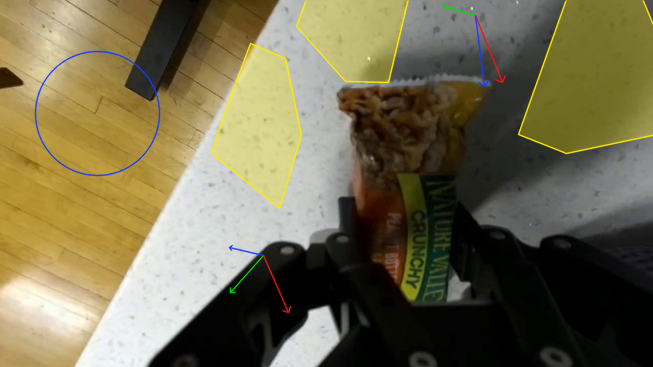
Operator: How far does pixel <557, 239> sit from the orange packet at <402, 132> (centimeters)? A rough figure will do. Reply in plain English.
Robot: ~6 centimeters
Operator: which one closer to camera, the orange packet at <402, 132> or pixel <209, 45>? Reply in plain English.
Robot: The orange packet at <402, 132> is nearer the lens.
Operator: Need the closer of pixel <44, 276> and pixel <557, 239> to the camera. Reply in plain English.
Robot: I'd say pixel <557, 239>.
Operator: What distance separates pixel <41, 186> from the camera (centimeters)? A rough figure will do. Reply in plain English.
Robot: Maybe 109 centimeters.
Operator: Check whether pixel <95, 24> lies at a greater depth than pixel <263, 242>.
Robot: yes
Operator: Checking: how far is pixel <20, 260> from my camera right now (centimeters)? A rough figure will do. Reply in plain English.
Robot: Roughly 118 centimeters.
